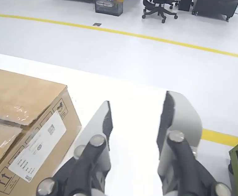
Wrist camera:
* **viewer distance to the spot at pixel <171, 15>:** 9.2 feet
* **the spot at pixel <224, 20> depth (from camera):** 9.0 feet
* **lens-to-spot at pixel <188, 14> distance:** 9.4 feet
* **the spot at pixel <191, 4> distance to camera:** 9.8 feet
* **the spot at pixel <64, 24> depth:** 8.1 feet
